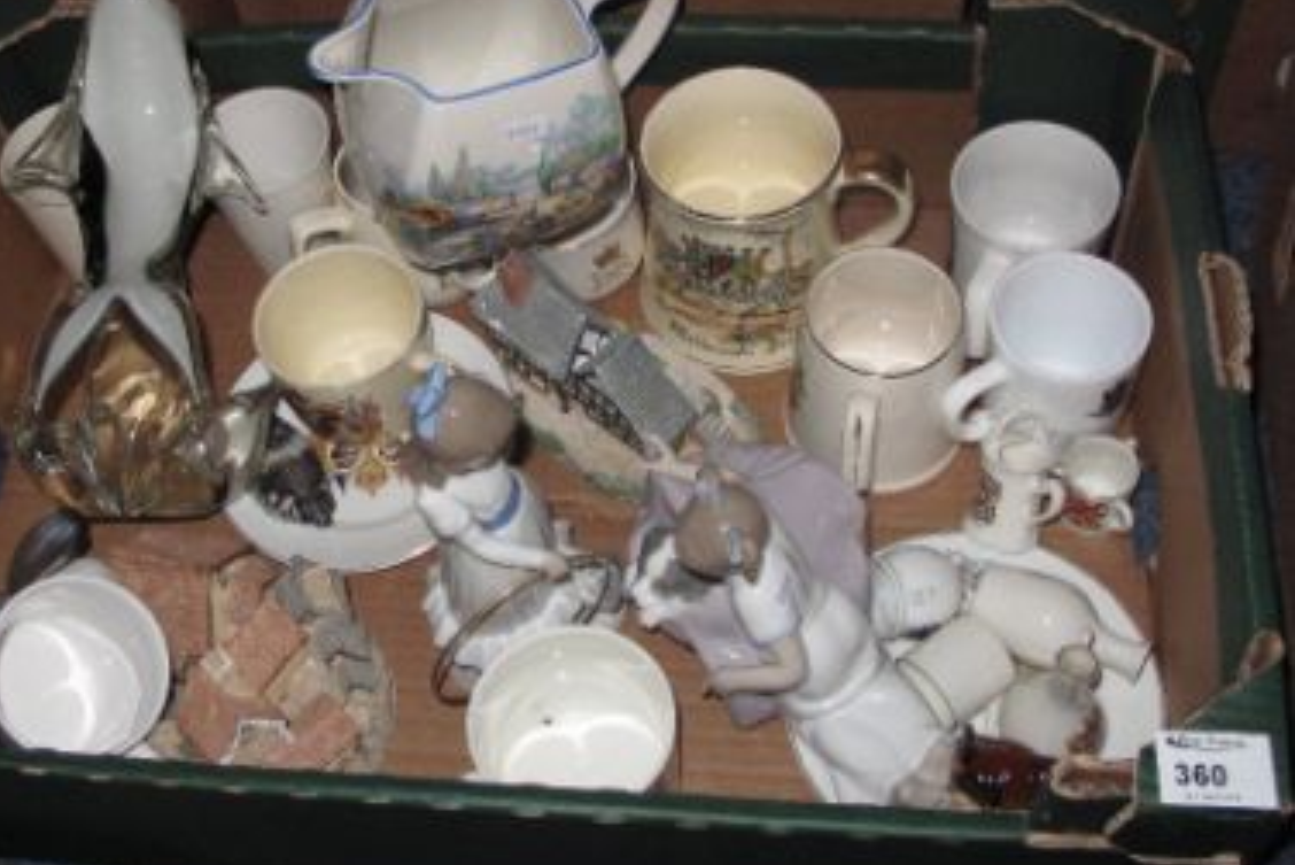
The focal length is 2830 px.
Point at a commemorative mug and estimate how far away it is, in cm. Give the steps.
Position in the image: (749, 211)
Opposite edges: (707, 363), (786, 77)
Span in the image = sqrt((786 - 707)^2 + (363 - 77)^2) = 297 px
Actual span ≈ 13.3 cm
Distance = focal length * actual span / span in the image = 2830 * 13.3 / 297 = 126.7 cm
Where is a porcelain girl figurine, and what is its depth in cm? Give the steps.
Position in the image: (800, 649)
Opposite edges: (680, 515), (941, 804)
Span in the image = sqrt((941 - 680)^2 + (804 - 515)^2) = 389 px
Actual span ≈ 15.3 cm
Distance = focal length * actual span / span in the image = 2830 * 15.3 / 389 = 111.3 cm
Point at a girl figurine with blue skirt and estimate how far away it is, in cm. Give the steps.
Position in the image: (487, 525)
Opposite edges: (439, 363), (514, 635)
Span in the image = sqrt((514 - 439)^2 + (635 - 363)^2) = 282 px
Actual span ≈ 11.4 cm
Distance = focal length * actual span / span in the image = 2830 * 11.4 / 282 = 114.4 cm
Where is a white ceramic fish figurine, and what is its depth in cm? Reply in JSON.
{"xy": [136, 149], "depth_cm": 119.0}
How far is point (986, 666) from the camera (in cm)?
115.9
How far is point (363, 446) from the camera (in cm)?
121.3
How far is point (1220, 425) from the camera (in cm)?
112.6
